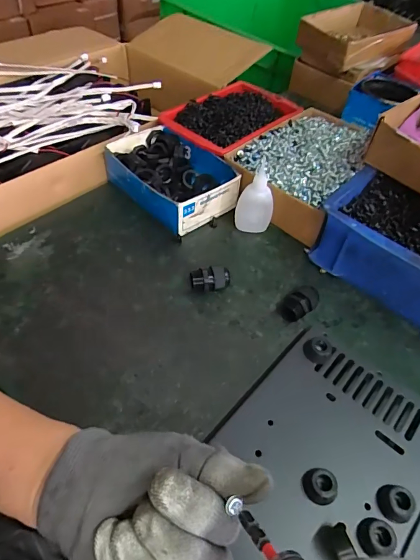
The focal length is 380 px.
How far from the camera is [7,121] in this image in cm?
54.9

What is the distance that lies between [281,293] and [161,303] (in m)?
0.134

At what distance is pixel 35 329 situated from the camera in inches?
14.91

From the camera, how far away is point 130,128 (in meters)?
0.536

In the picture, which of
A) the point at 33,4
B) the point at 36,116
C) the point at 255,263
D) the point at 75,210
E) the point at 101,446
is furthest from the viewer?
the point at 33,4

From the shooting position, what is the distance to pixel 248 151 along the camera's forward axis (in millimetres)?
509

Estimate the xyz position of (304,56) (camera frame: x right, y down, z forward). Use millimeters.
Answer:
(178, -423, 725)

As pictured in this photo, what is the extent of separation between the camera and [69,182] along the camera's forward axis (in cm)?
50.9

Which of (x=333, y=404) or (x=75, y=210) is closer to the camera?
(x=333, y=404)

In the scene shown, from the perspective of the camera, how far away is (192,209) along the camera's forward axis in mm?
456

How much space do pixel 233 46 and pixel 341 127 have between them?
0.276 metres

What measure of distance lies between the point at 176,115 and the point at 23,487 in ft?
1.622

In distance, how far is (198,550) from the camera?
18.0 cm

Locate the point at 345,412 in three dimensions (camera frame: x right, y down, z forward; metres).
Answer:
(0.118, 0.116, 0.334)

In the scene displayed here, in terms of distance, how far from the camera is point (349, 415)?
0.332 meters

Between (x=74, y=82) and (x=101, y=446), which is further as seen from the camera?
(x=74, y=82)

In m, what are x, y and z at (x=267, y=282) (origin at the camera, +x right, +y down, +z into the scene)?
(0.066, 0.003, 0.438)

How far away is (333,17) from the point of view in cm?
73.3

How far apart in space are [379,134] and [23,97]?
0.526 metres

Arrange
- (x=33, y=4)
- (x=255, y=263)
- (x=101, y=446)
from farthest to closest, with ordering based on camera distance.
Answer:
(x=33, y=4) → (x=255, y=263) → (x=101, y=446)

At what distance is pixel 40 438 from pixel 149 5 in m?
2.770

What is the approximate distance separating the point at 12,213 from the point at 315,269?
1.229 feet

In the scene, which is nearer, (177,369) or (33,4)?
(177,369)
